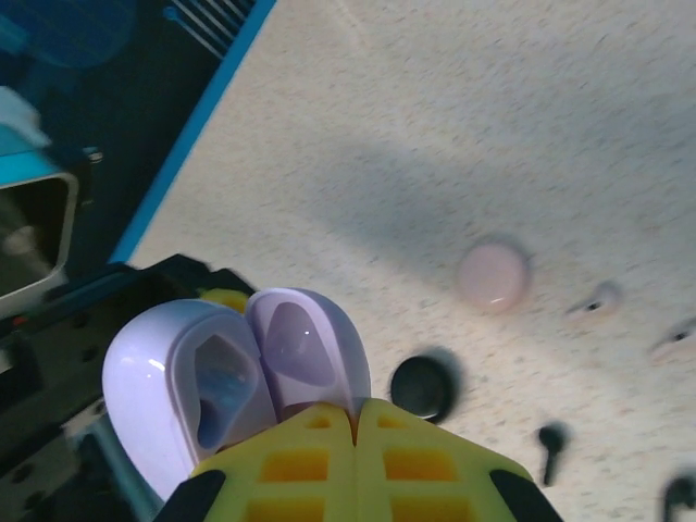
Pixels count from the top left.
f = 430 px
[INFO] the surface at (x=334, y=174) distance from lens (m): 0.434
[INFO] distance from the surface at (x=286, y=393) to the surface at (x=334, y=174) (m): 0.364
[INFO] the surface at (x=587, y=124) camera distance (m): 0.304
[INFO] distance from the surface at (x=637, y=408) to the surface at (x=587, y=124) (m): 0.195
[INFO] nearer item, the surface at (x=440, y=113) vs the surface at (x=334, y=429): surface at (x=334, y=429)
